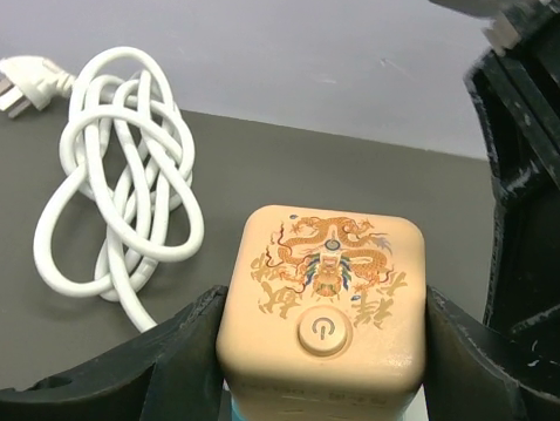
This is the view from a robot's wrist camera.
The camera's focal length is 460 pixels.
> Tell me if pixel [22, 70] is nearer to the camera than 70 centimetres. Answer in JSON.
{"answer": true}
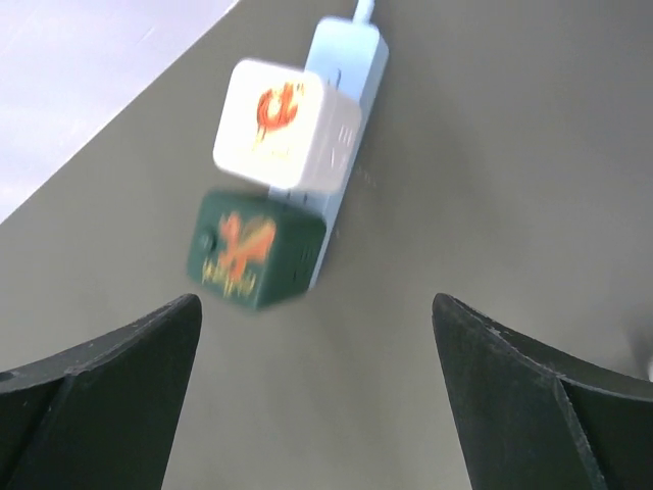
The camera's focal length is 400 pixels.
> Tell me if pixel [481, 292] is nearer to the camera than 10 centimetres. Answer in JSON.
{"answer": false}
